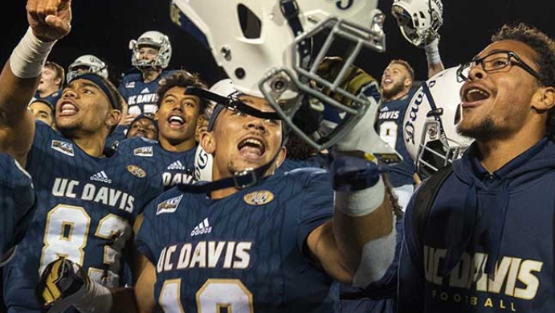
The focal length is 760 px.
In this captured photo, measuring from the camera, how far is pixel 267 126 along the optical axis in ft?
9.88

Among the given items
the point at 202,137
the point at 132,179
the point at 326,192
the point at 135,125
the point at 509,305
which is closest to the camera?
the point at 509,305

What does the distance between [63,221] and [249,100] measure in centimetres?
185

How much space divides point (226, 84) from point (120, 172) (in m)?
0.85

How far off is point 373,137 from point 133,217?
2.87 m

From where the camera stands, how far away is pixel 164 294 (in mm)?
2809

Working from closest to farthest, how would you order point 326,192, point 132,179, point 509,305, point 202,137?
point 509,305 → point 326,192 → point 202,137 → point 132,179

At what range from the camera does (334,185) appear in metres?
1.82

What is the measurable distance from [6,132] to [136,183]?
94cm

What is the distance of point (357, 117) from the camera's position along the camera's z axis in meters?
1.77

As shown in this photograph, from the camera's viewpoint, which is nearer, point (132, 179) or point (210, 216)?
point (210, 216)

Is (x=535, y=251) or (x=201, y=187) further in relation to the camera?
(x=201, y=187)

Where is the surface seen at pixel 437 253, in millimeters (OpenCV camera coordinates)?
(509, 307, 2433)

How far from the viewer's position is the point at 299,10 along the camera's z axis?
1.80 metres

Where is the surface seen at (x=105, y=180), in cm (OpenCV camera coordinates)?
(-99, 14, 443)

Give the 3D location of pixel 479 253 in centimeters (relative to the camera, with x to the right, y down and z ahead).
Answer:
(62, 29, 233)

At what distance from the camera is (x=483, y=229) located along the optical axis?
2344 millimetres

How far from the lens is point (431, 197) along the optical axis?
258 centimetres

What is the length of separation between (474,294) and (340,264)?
0.41 meters

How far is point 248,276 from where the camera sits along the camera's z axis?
2.63 m

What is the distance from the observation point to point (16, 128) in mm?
3742

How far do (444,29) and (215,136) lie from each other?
51.9 ft

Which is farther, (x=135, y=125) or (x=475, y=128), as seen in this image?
(x=135, y=125)
